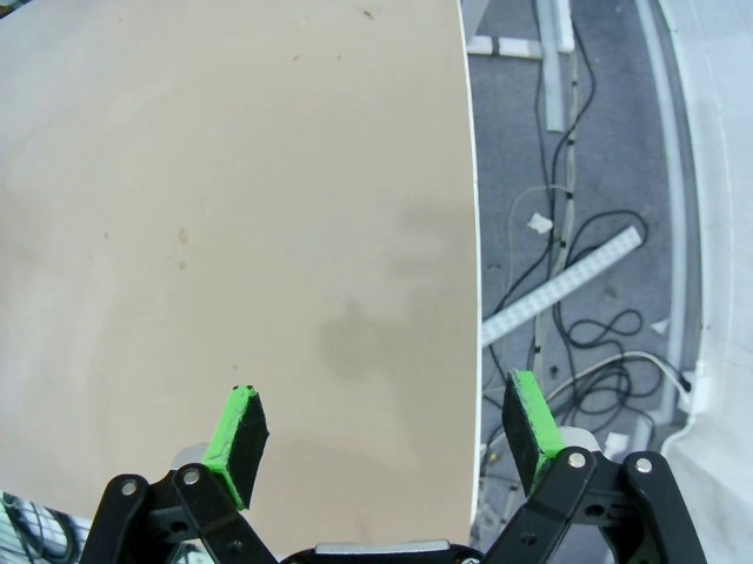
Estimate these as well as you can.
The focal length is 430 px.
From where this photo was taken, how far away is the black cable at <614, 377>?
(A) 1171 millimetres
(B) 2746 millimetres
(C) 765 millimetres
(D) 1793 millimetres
A
